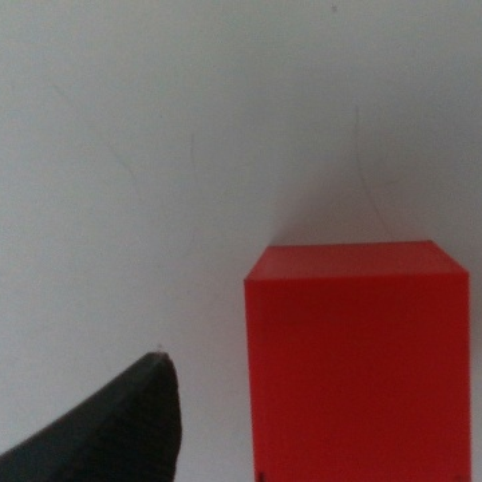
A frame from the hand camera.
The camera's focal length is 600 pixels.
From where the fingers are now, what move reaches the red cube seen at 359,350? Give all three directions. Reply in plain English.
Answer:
Head 0.0 centimetres left, 0.1 centimetres up and 1.8 centimetres forward.
